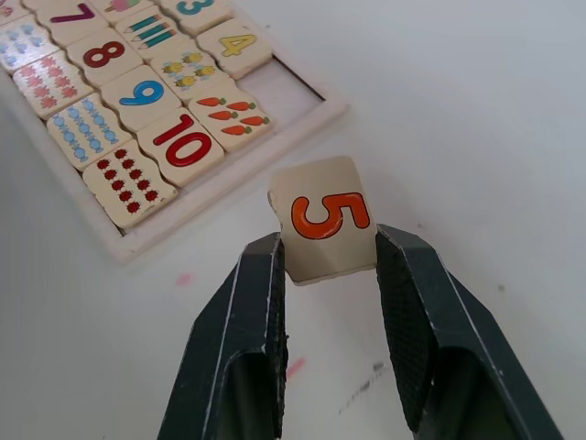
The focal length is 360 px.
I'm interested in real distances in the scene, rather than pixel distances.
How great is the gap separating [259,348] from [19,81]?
0.194m

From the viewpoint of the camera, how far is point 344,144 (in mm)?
167

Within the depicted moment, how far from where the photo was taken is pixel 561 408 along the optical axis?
123 mm

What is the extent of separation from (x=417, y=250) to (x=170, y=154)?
119mm

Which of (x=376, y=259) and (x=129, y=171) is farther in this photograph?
(x=129, y=171)

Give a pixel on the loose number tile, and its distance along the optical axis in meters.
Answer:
[325, 217], 0.099 meters

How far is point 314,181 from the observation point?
0.345 ft

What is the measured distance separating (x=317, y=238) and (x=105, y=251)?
0.095 meters

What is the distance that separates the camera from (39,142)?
6.39 inches

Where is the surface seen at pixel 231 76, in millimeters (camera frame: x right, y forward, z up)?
(-30, 179, 72)

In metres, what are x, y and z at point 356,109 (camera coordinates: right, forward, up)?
(0.032, 0.176, 0.054)

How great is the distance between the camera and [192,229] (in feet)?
0.488

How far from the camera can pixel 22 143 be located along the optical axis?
163 mm

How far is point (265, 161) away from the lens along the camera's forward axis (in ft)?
0.530

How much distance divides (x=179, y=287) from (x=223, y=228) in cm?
2.9

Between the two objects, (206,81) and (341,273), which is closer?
(341,273)

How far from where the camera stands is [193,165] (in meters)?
0.156

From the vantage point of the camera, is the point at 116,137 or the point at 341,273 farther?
the point at 116,137
